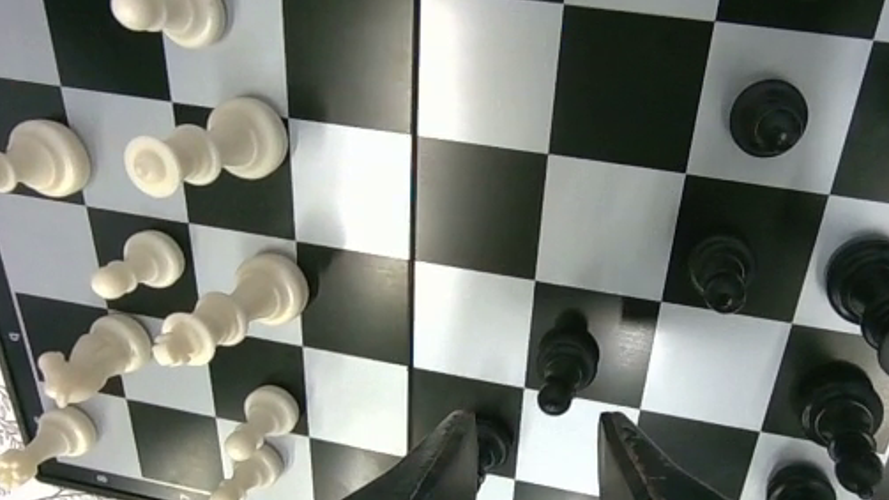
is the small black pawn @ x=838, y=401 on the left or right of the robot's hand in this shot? right
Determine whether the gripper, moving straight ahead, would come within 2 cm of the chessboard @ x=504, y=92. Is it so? no
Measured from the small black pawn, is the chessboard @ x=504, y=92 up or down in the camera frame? up
